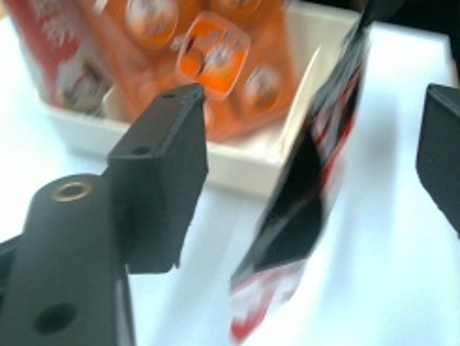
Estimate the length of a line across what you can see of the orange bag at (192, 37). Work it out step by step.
Real size ≈ 13.4 cm
Edges: (103, 54), (282, 21)
Size in pixels = √((282 - 103)² + (54 - 21)²) = 182 px
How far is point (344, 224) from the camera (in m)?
0.296
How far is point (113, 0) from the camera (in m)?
0.244
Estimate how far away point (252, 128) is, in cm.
35.0
